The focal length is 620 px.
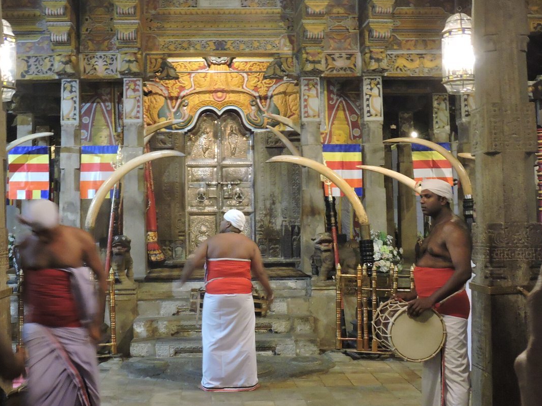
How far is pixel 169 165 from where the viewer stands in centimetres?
1265

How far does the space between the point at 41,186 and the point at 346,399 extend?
7.14 metres

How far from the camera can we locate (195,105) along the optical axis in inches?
475

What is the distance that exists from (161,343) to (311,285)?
7.79 ft

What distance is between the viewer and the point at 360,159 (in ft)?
37.3

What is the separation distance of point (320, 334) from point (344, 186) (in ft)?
7.48

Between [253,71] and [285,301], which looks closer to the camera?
[285,301]

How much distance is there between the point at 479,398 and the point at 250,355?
246 cm

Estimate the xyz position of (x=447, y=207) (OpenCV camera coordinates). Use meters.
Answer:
(1.47, 0.03, 5.28)

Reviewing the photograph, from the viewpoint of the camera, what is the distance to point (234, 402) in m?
6.42

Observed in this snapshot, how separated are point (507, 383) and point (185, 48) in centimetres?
819

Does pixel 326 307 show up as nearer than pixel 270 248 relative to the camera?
Yes

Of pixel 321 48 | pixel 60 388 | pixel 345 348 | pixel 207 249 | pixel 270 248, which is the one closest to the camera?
pixel 60 388

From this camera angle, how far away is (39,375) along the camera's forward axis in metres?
4.23

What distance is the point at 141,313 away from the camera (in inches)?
371

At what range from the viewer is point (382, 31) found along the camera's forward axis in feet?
36.6

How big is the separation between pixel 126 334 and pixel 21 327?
1.72 metres

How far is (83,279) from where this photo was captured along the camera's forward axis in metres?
4.37

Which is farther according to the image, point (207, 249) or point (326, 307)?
point (326, 307)

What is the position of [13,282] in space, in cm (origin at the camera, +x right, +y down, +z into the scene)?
(-459, 142, 1076)

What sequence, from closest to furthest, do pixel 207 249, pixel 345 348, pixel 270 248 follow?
pixel 207 249, pixel 345 348, pixel 270 248

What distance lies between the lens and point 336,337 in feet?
28.9

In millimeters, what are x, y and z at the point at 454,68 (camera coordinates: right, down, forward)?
(2411, -1778, 8238)
